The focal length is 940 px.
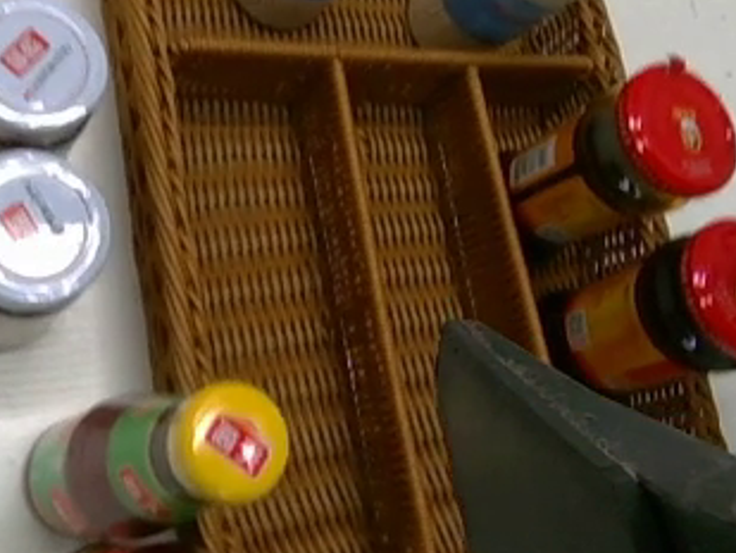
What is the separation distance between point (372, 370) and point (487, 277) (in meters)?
0.10

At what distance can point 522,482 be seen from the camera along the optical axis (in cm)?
11.4

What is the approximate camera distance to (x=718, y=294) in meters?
0.43

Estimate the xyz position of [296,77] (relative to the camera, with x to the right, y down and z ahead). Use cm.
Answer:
(-3.7, -10.3, 48.2)

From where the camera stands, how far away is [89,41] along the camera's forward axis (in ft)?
1.20

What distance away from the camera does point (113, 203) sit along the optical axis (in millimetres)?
453

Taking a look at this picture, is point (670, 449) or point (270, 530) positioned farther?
point (270, 530)

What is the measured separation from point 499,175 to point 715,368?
0.14m

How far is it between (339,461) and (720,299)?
18.9 cm

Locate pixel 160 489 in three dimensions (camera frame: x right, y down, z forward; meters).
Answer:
(-0.062, 0.064, 0.275)

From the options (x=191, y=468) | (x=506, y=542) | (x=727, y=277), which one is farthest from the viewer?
(x=727, y=277)

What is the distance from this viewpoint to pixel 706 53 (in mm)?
710

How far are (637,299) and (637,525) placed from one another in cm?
39.3

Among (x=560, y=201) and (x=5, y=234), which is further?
(x=560, y=201)

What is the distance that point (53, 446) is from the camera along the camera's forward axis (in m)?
0.35

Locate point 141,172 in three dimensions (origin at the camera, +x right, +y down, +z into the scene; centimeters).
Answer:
(-10.7, -4.9, 43.4)

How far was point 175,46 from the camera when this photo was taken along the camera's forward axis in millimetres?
426

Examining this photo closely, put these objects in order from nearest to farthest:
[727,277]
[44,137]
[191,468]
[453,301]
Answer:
[191,468] < [44,137] < [727,277] < [453,301]

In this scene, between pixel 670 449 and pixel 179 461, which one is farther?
pixel 179 461

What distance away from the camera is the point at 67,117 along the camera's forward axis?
35.1 centimetres

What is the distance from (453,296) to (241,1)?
20.0cm

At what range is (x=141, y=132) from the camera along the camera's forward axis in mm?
412

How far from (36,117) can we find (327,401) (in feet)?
0.70
